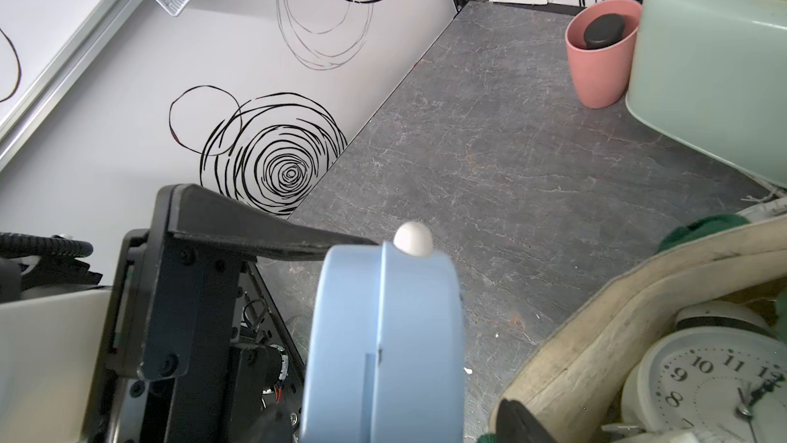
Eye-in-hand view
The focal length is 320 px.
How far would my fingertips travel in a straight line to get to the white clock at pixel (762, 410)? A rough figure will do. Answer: 24 centimetres
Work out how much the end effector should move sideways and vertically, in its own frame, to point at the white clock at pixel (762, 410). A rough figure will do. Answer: 22 centimetres to the right; 9 centimetres down
